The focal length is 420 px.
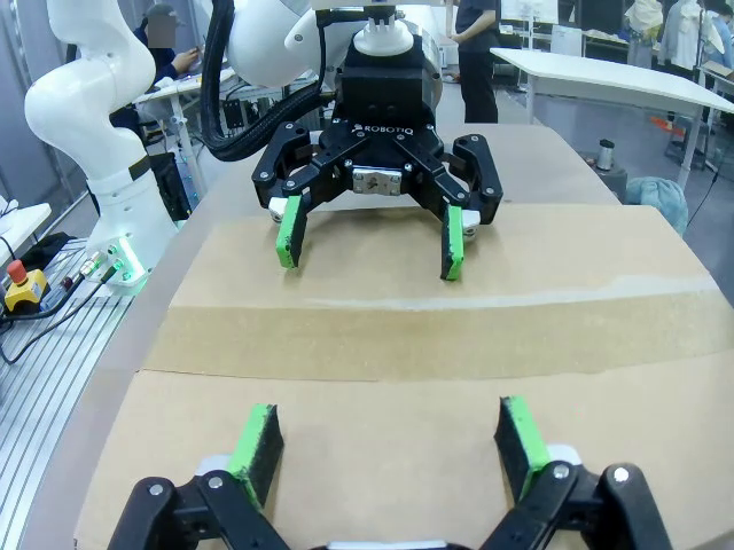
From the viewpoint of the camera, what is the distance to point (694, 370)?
0.470 feet

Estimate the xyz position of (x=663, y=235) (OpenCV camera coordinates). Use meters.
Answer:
(0.194, -0.033, 0.223)

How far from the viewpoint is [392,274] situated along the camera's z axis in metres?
0.239

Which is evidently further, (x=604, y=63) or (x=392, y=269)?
(x=604, y=63)

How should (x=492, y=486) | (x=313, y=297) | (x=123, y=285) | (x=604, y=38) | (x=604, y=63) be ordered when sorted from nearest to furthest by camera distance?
(x=492, y=486), (x=313, y=297), (x=123, y=285), (x=604, y=63), (x=604, y=38)

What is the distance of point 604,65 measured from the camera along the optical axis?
1416mm

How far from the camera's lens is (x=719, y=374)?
138 millimetres

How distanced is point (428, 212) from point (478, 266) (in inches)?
2.77

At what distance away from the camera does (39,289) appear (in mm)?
609

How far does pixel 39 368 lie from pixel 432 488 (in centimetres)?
65.6

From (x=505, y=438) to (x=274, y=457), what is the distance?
0.077 m

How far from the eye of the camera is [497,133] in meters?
0.697

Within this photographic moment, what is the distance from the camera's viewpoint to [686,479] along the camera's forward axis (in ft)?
0.354

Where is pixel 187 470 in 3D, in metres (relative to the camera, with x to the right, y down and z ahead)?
(-0.067, 0.069, 0.134)

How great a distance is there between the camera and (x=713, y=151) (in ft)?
8.640

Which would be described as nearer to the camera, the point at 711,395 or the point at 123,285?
the point at 711,395

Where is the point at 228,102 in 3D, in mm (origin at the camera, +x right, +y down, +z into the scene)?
(-683, -900, 1814)

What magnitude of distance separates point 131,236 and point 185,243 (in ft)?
0.657

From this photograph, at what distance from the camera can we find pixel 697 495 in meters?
0.101

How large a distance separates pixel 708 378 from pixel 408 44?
25.6 centimetres

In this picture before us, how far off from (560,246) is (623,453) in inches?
6.00

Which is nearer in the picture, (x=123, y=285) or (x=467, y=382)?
(x=467, y=382)

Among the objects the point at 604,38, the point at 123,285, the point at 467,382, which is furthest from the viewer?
the point at 604,38
